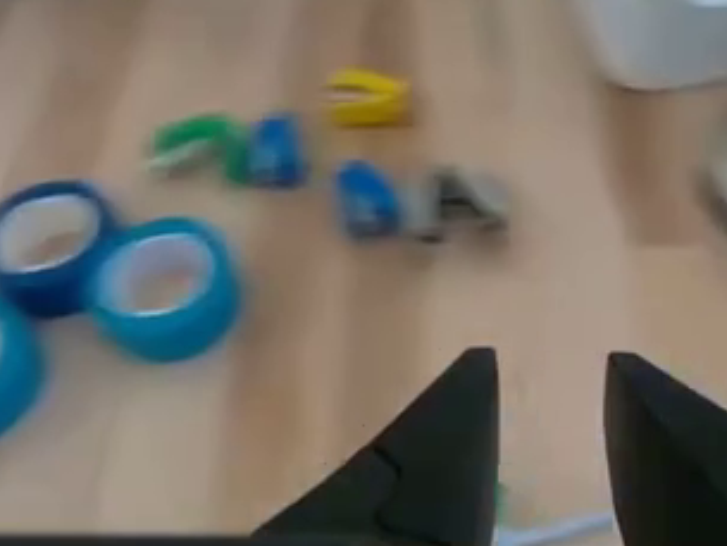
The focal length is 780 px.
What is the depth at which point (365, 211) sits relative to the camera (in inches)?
14.29

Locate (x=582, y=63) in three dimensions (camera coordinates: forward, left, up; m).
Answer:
(0.416, -0.122, 0.117)

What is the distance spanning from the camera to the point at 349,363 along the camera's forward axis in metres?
0.34

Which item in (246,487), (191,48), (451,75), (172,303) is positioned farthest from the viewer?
(191,48)

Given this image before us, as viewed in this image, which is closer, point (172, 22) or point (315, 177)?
point (315, 177)

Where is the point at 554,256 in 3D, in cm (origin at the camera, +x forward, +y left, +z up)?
(34.8, -8.8, 0.8)

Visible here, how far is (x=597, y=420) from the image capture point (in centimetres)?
30.2

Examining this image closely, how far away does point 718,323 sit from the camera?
31.6cm

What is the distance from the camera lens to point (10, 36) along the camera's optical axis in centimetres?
49.5

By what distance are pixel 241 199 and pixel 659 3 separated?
0.22 meters

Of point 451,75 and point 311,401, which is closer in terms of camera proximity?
point 311,401

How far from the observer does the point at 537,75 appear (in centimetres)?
41.6

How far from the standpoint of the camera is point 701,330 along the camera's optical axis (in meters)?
0.32

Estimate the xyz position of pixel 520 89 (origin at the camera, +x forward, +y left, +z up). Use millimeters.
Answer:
(412, -86, 100)

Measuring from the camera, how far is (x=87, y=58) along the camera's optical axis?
474 millimetres

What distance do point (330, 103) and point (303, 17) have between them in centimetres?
7.8

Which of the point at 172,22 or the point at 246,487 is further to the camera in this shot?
the point at 172,22

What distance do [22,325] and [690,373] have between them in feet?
0.92

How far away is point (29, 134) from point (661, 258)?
0.34 metres

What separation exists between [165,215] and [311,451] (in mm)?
149

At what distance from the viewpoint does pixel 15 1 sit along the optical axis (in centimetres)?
51.5

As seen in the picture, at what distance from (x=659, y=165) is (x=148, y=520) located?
276 mm

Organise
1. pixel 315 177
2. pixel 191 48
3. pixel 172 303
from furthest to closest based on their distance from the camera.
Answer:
1. pixel 191 48
2. pixel 315 177
3. pixel 172 303
